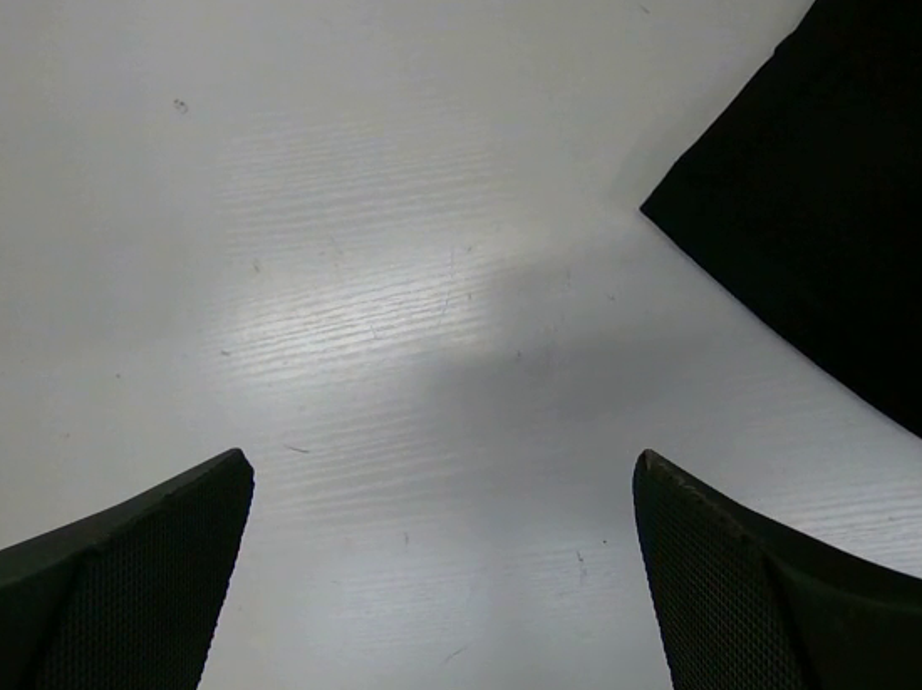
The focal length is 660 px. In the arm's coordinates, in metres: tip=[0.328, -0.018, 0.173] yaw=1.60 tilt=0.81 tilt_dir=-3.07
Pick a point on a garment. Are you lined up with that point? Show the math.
Garment: at (835, 198)
Where the gripper would land if it went straight down: (470, 395)
Gap right in the image: about 0.159 m
Gap up in the image: about 0.089 m
Image right, in the arm's axes = (cos(yaw), sin(yaw)) = (cos(1.60), sin(1.60)) = (-0.029, 1.000)
Image up, in the arm's axes = (-sin(yaw), cos(yaw)) = (-1.000, -0.029)
Move = gap right * image right + gap up * image up = 0.159 * (-0.029, 1.000) + 0.089 * (-1.000, -0.029) = (-0.094, 0.156) m
Target = tip + move = (0.328, -0.018) + (-0.094, 0.156) = (0.234, 0.138) m
Distance to move = sqrt((-0.094)^2 + 0.156^2) = 0.182 m
Lined up (within 0.02 m)? 0.182 >= 0.02, so no
